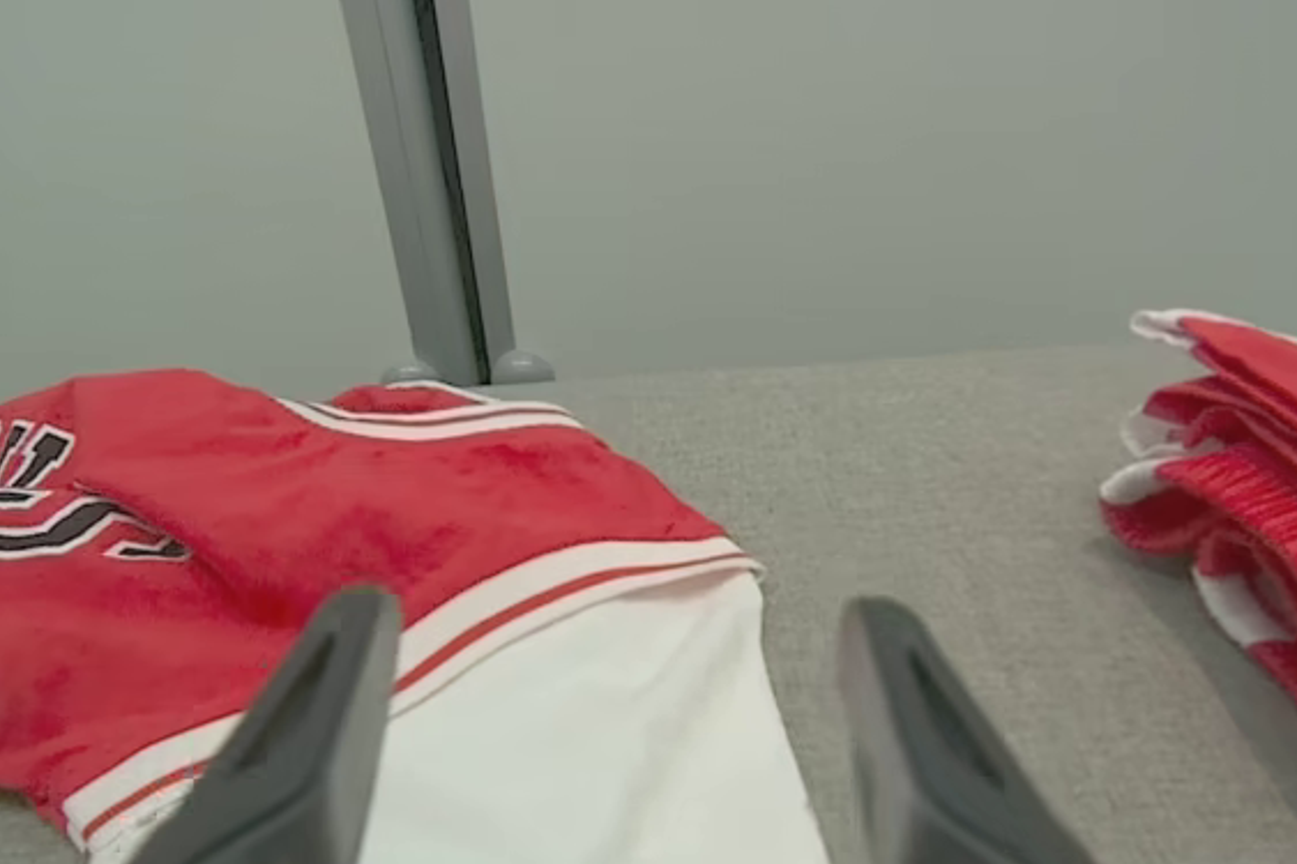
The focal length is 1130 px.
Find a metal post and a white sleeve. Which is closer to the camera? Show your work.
Metal post: pixel (415, 70), depth ≈ 61.5 cm
White sleeve: pixel (590, 832), depth ≈ 20.6 cm
Comparison: 20.6 < 61.5
Closer to the camera: white sleeve
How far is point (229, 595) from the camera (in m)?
0.267
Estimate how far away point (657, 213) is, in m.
0.647
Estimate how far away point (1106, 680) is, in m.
0.244
